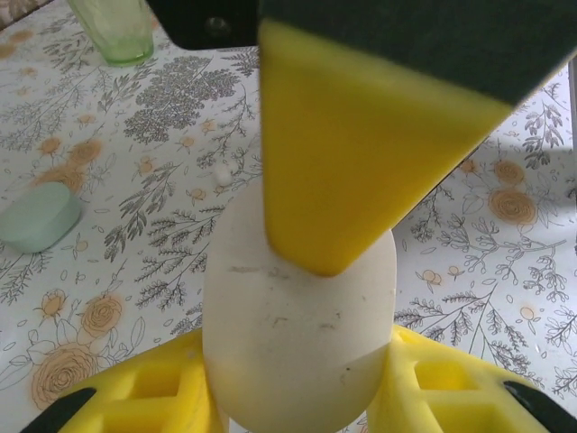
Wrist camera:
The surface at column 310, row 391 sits 3 inches from the camera.
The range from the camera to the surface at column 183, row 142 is 14 inches.
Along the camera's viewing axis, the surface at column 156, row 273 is 10 inches out.
